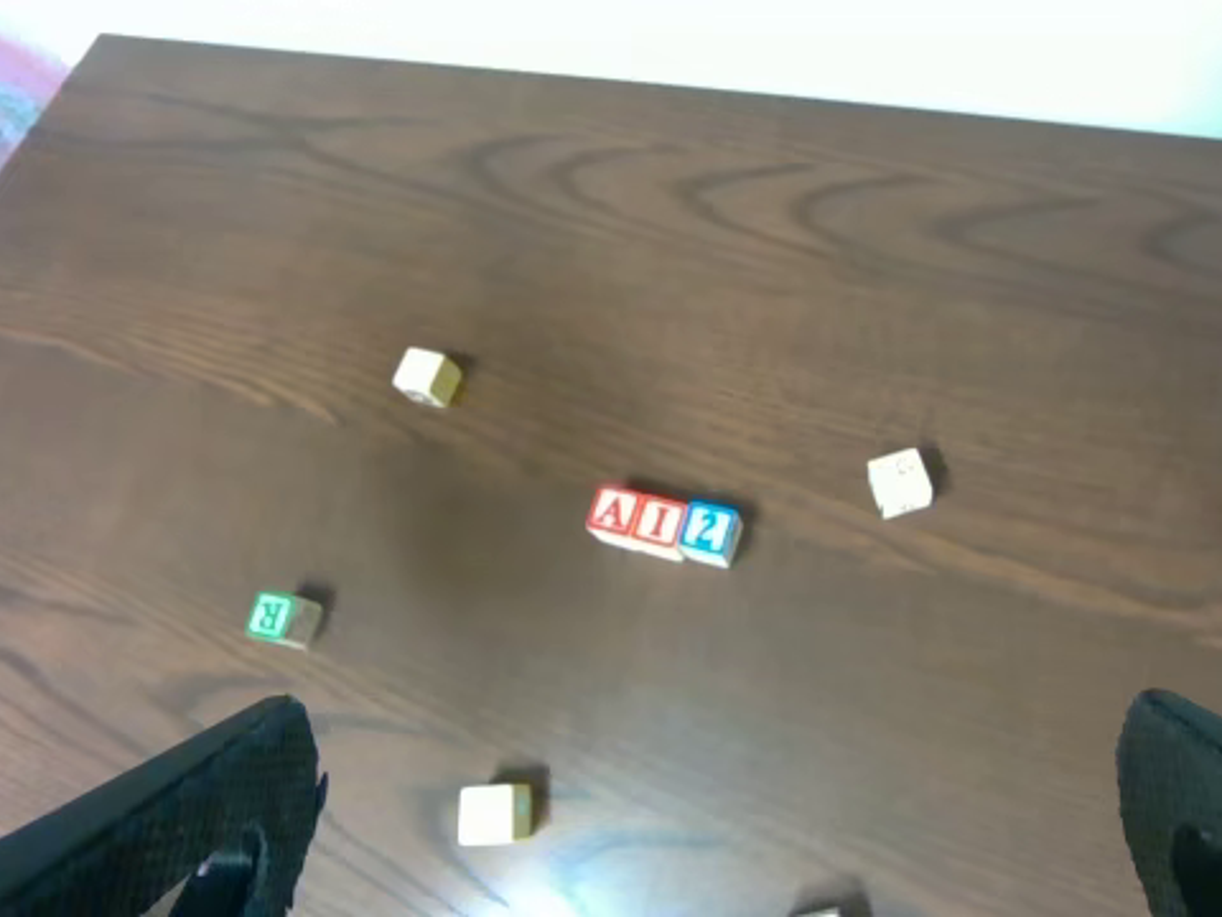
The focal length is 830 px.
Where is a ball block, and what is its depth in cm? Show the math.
Position in the image: (286, 615)
Opposite edges: (253, 612), (317, 627)
Size in the image = sqrt((317 - 253)^2 + (627 - 612)^2) = 66 px
True size: about 4.1 cm
Depth = focal length * true size / size in the image = 830 * 4.1 / 66 = 51.6 cm
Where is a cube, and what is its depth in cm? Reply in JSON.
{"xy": [902, 487], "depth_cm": 48.8}
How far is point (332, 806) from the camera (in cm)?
51.6
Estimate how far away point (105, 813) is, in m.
0.07
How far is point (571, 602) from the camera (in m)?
0.54
